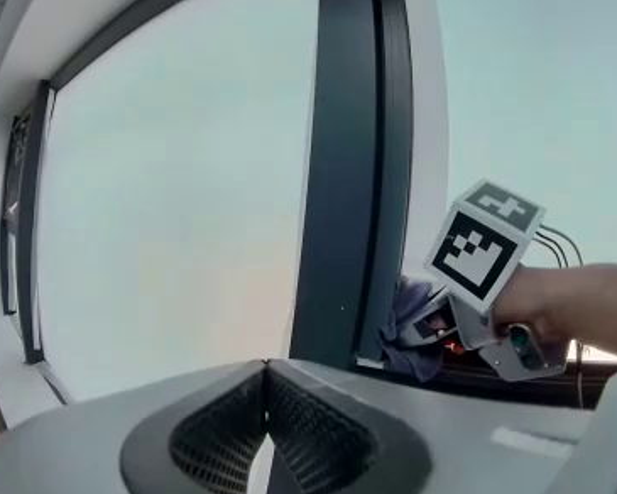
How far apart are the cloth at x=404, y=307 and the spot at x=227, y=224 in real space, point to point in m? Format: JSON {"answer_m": 0.400}
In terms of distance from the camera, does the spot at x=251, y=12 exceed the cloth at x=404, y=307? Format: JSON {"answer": true}
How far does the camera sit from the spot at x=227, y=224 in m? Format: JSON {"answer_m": 0.536}
